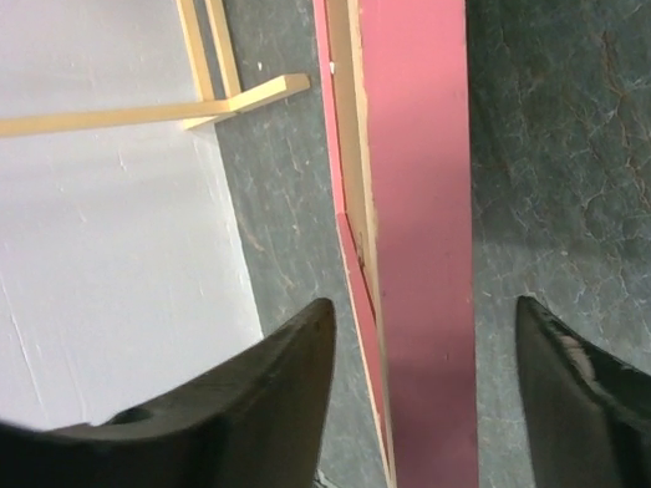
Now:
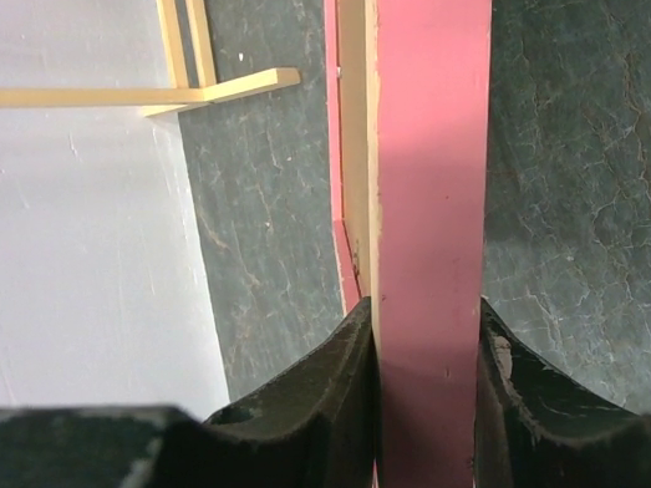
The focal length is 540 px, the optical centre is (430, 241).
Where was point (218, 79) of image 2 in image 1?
[242, 89]
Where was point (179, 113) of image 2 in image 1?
[215, 124]
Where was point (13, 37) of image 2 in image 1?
[63, 66]
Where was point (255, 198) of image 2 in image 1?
[283, 202]
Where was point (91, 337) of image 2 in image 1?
[147, 339]
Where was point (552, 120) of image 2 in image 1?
[536, 108]
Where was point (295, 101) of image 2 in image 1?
[307, 105]
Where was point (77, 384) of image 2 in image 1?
[137, 381]
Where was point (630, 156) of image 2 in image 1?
[614, 142]
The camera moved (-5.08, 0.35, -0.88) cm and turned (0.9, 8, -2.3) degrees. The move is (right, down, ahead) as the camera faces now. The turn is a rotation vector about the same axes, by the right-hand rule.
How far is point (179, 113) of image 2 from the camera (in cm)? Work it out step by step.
Match in image 1: (215, 124)
Lens distortion: small
Without the rotation = (215, 124) rotated by (-0.9, -8, 2.3) degrees = (128, 114)
Parallax in x = 128 - 179 = -51 px
Pixels from centre = 128 - 430 = -302 px
Depth = (focal length × move right - pixels from centre × move ahead) / parallax = (540 × (-5.08) - (-302) × (-0.88)) / (-51) = (-2743.2 - 265.76) / (-51) = -3008.96 / (-51) = 59.0 cm
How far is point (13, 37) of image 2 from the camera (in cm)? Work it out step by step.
Match in image 1: (63, 66)
Lens distortion: too large to triangulate
Depth ≈ 51.6 cm
